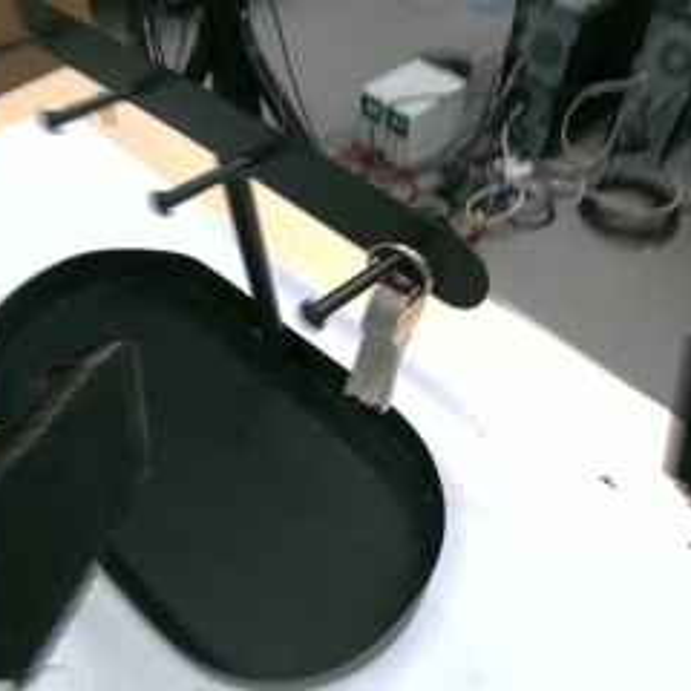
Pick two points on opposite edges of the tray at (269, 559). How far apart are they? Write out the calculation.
Actual size: about 15.3 cm
Edge pixels: (105, 562), (315, 352)
Size in the image = sqrt((315 - 105)^2 + (562 - 352)^2) = 297 px
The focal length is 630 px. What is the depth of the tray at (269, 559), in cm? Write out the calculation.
Depth = focal length * actual size / size in the image = 630 * 15.3 / 297 = 32.5 cm
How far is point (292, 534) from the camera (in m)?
0.31
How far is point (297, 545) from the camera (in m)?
0.31
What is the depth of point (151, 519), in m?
0.32
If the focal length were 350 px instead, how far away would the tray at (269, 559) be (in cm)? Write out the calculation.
Depth = focal length * actual size / size in the image = 350 * 15.3 / 297 = 18.0 cm
